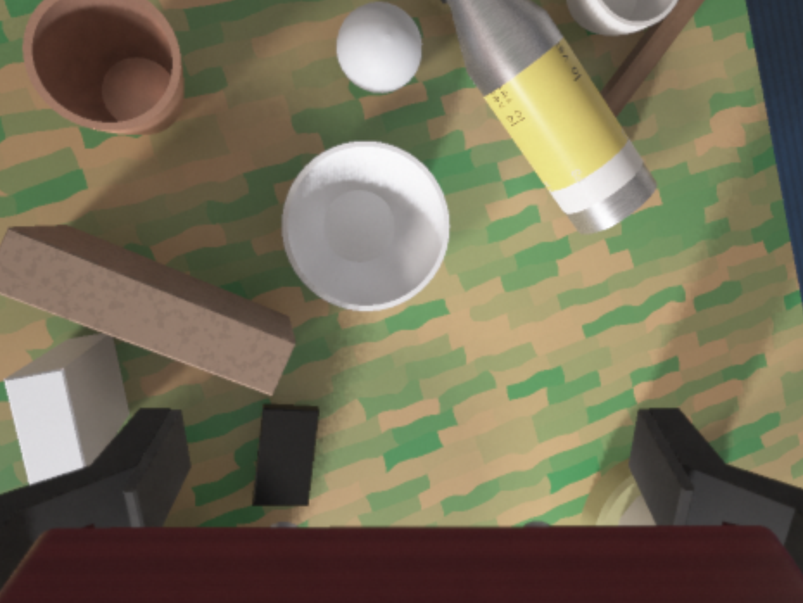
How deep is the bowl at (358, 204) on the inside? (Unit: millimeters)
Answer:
About 29 millimeters.
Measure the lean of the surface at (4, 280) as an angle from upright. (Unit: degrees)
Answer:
About 90°.
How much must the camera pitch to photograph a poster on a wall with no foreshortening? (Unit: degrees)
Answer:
About 76°.
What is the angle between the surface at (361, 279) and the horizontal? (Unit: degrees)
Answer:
About 48°.
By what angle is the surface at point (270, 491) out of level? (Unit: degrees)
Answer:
About 0°.
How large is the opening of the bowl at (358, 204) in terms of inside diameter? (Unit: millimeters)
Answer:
About 78 millimeters.
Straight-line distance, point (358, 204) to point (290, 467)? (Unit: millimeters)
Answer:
About 146 millimeters.
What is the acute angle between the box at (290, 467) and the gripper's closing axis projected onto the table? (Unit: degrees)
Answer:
About 83°.
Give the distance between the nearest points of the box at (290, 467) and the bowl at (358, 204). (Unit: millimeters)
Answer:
About 64 millimeters.
